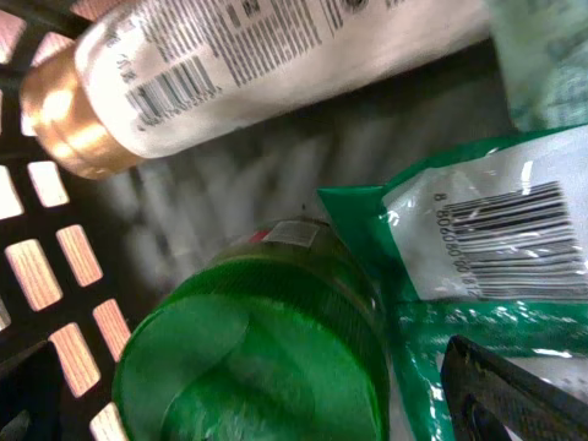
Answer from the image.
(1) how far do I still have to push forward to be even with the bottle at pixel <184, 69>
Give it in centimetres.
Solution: 5.4cm
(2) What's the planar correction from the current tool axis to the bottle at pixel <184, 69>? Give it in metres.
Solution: 0.020m to the left; 0.061m up
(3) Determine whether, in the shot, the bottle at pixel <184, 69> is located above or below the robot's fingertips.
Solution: above
